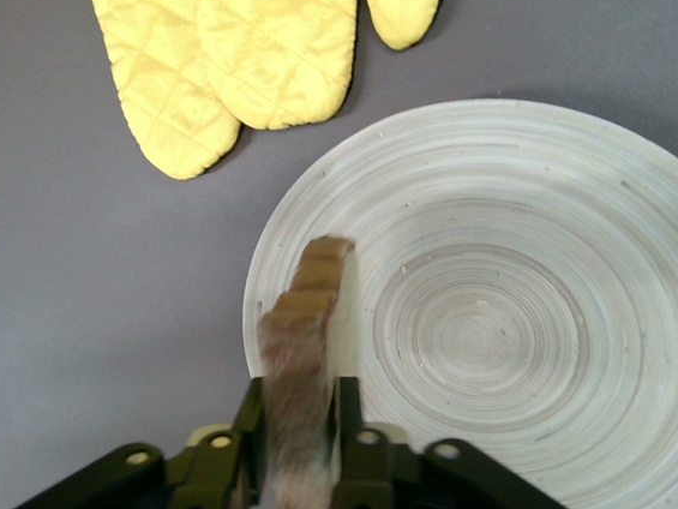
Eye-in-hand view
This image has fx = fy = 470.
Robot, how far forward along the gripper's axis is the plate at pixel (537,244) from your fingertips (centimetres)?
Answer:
About 10.2 cm.
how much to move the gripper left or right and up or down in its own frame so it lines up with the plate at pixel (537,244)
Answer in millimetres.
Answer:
To line the gripper up with the plate at pixel (537,244) in its own frame, it should move 126 mm to the right and 42 mm up.
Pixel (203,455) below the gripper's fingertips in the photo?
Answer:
Yes.
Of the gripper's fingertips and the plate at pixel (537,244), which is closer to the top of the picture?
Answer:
The plate at pixel (537,244) is closer to the top edge than the gripper's fingertips.
